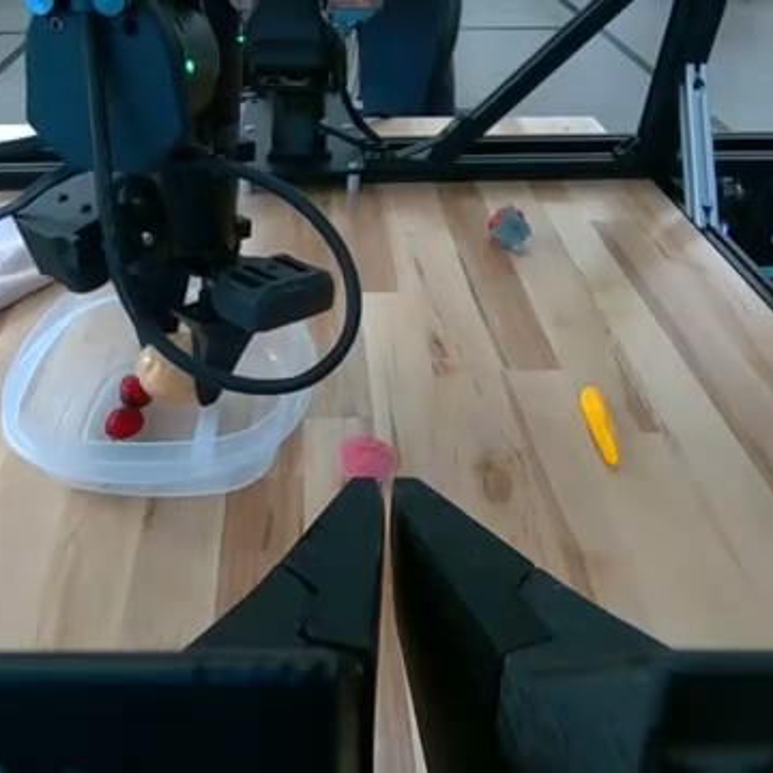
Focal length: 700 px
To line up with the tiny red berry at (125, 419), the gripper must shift left.
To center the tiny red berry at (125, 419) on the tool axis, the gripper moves 14 centimetres left and 11 centimetres down.
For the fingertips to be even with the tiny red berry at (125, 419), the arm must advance 30 centimetres.
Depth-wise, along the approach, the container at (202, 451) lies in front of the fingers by 26 centimetres.
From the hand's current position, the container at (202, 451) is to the left.
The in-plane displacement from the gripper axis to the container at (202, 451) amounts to 8 centimetres left and 11 centimetres down.
